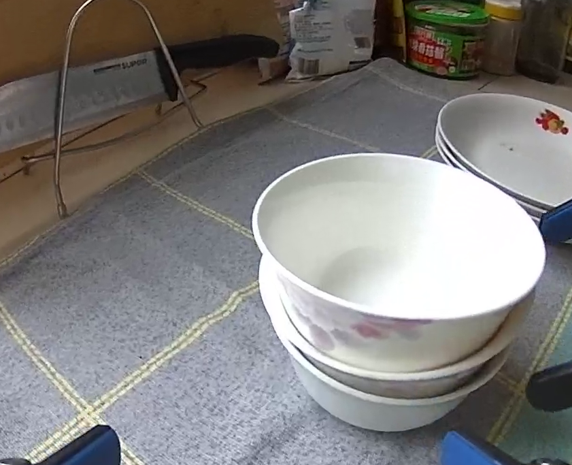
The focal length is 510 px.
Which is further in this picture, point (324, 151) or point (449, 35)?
point (449, 35)

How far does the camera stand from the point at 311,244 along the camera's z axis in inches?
8.73

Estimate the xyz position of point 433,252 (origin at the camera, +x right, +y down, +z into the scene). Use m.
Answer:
(0.068, 0.008, 0.226)

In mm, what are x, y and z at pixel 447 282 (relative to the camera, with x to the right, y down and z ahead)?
(72, 21, 217)

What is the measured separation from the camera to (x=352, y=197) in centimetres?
23.4

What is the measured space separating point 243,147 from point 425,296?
0.828 feet

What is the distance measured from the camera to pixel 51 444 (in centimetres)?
21.2

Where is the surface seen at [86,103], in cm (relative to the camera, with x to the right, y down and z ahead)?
(-14.9, -10.1, 35.7)

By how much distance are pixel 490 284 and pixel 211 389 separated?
0.460 feet

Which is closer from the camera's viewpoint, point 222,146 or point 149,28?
point 149,28

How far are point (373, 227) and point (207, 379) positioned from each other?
0.362 ft

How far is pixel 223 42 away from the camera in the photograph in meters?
0.425

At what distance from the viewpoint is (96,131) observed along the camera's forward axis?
1.477 ft

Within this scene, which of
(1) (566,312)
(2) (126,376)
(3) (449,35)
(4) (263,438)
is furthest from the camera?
(3) (449,35)

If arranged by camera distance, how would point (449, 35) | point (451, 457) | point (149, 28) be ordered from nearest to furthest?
1. point (451, 457)
2. point (149, 28)
3. point (449, 35)

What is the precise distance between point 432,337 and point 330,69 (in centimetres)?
46.0

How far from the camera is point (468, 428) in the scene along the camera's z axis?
21.7cm

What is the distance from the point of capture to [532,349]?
0.838ft

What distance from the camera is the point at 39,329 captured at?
0.889ft

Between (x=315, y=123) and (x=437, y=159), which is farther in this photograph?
(x=315, y=123)

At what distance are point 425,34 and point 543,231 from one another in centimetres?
39.7

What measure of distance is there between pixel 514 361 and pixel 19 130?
35.3cm

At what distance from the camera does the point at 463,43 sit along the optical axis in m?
0.545
